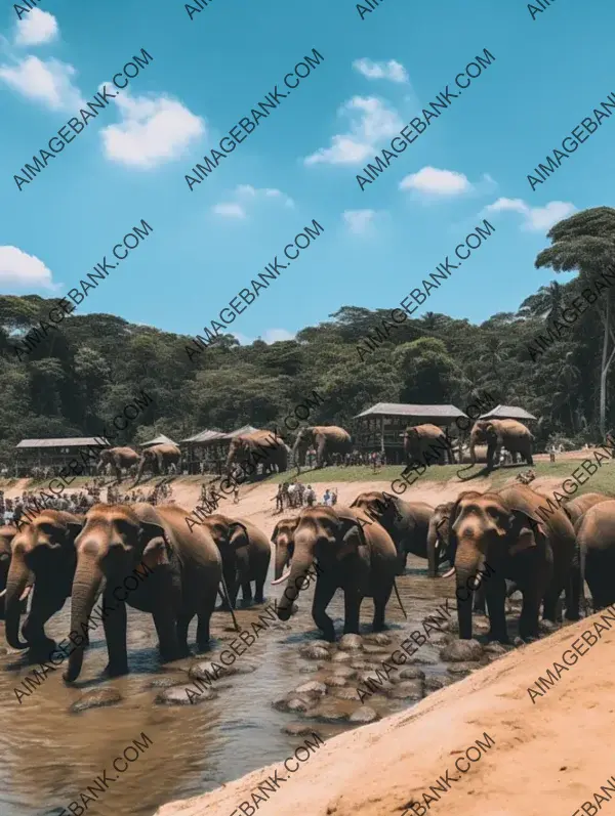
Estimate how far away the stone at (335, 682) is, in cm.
1108.6
